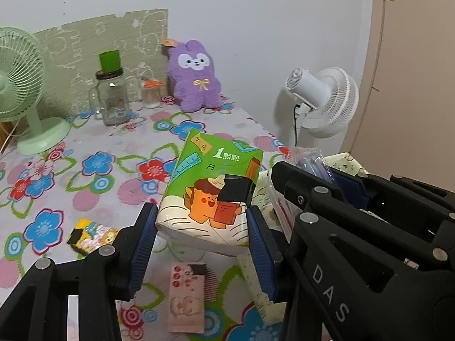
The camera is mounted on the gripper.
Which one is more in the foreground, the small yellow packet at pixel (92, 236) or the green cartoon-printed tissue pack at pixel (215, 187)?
green cartoon-printed tissue pack

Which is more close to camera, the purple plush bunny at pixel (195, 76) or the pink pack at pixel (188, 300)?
pink pack

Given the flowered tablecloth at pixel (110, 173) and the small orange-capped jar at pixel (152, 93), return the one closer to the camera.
flowered tablecloth

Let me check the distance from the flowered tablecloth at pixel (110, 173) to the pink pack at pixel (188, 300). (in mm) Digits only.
274

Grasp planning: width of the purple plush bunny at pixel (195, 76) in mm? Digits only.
128

